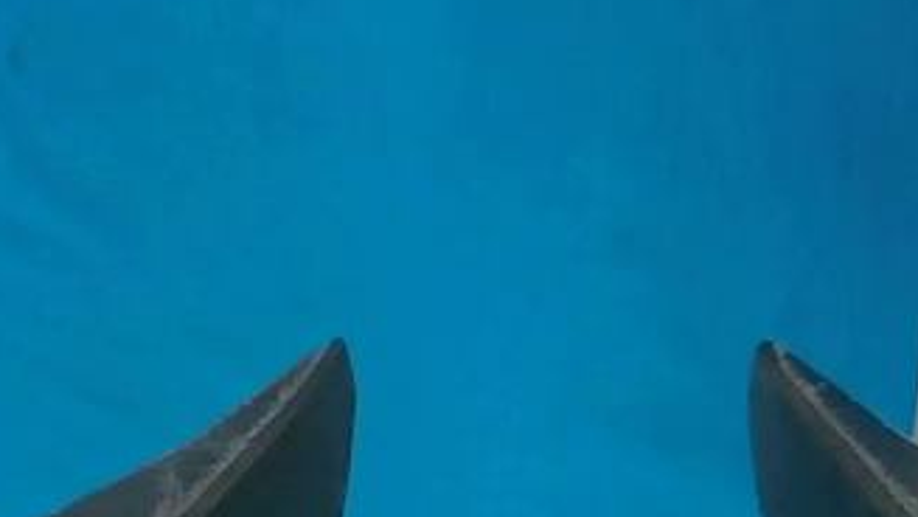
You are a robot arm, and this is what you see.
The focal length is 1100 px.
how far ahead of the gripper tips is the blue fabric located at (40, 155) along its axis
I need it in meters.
0.131 m

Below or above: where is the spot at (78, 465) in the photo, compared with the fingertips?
Below

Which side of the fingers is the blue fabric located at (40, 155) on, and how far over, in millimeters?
Left: 141 mm

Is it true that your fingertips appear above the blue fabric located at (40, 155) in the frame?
No

